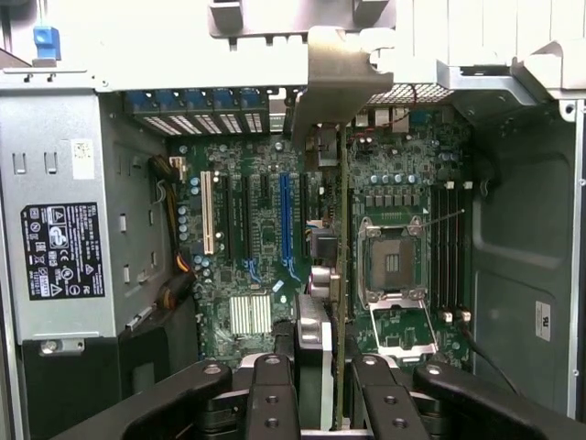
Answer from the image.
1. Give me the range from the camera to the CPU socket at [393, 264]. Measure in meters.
0.397
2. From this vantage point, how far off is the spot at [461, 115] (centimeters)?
37.2
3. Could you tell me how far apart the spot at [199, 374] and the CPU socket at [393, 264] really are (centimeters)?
33.0
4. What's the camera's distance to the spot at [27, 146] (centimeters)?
23.3
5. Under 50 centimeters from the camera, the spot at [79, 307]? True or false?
true
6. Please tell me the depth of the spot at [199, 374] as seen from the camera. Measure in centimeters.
9.7
